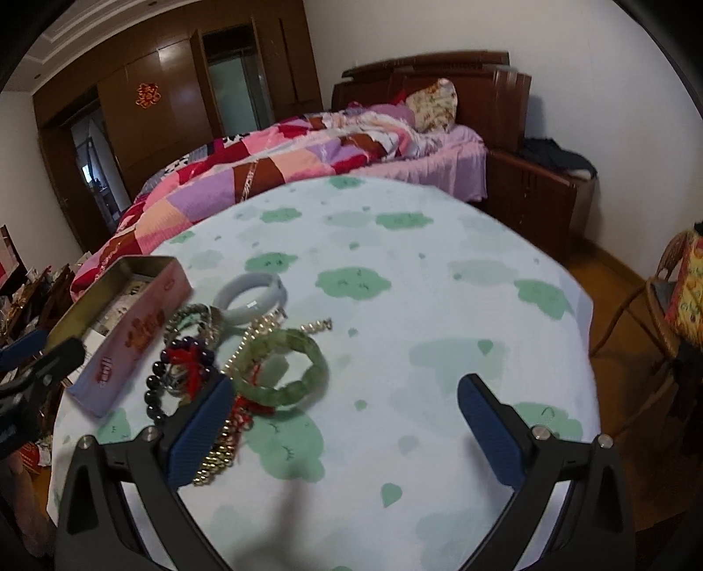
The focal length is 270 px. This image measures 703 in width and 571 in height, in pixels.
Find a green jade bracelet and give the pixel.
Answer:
(286, 371)

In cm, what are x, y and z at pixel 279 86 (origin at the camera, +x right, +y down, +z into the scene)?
(-75.4, -254.4, 239.1)

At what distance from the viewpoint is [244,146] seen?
101.5cm

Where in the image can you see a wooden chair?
(659, 316)

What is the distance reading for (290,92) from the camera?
8.250 ft

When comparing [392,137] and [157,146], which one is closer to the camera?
[392,137]

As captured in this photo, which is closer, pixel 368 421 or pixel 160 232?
pixel 368 421

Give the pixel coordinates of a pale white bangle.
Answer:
(251,298)

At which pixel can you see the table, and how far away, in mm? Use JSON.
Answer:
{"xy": [440, 308], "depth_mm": 205}

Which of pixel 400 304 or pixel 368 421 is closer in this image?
pixel 368 421

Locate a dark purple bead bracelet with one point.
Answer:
(158, 395)

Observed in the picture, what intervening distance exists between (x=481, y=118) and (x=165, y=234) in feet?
5.217

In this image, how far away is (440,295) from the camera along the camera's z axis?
21.5 centimetres

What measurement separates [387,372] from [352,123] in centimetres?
147.9

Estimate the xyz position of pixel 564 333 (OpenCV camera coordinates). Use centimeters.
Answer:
(16.7, 2.5, 15.1)

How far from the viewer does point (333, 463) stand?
13.3 cm

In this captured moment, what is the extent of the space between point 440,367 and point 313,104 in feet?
12.106

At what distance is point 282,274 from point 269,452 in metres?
0.182

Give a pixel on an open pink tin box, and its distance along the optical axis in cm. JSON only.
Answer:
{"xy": [128, 347], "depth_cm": 20.1}

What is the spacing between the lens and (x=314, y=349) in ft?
0.601

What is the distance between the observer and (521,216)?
1.078 metres

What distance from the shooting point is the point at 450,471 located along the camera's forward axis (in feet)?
0.376

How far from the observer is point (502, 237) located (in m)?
0.252
